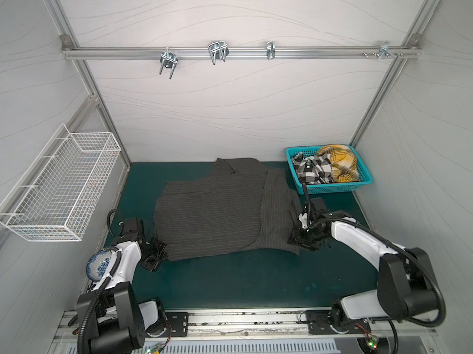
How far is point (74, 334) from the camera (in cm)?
71.9
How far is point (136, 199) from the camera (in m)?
1.08
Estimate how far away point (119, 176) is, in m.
1.22
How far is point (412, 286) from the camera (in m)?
0.45
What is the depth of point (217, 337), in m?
0.73
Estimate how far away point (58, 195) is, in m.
0.70
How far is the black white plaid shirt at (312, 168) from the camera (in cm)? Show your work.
Edge pixels: (294, 169), (331, 166)
Real size ≈ 18.2 cm
Size in the image = √((331 - 294)² + (169 - 166)²) = 37 px
Focal length ≈ 230 px
Distance from the camera = focal length × real size / size in the image = 230 × 18.2 / 37 = 113.1 cm
